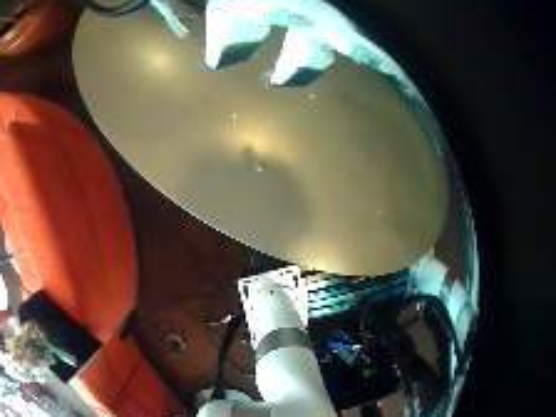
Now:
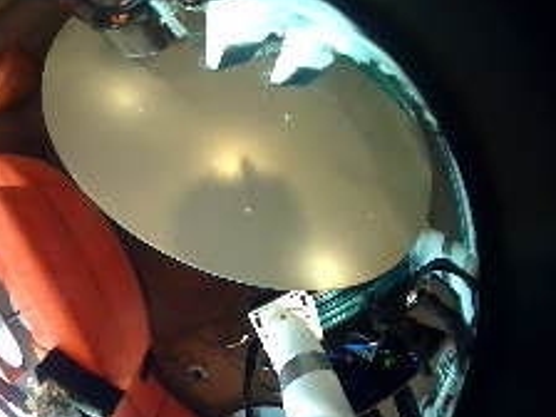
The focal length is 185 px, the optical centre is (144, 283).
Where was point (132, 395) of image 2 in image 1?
[109, 351]
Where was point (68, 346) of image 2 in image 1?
[54, 289]
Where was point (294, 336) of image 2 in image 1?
[278, 312]
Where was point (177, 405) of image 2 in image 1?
[150, 371]
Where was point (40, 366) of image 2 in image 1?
[23, 305]
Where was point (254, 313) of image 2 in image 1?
[244, 281]
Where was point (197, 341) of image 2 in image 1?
[181, 312]
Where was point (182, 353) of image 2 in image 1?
[164, 321]
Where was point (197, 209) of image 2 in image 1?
[207, 160]
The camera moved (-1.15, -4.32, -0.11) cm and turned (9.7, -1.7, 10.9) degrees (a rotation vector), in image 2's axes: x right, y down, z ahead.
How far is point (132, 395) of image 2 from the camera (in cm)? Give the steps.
In image 1: (109, 351)
Lens distortion: too large to triangulate
Depth by eye ≈ 116.8 cm
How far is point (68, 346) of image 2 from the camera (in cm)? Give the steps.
In image 1: (54, 289)
Lens distortion: too large to triangulate
Depth by eye ≈ 70.5 cm
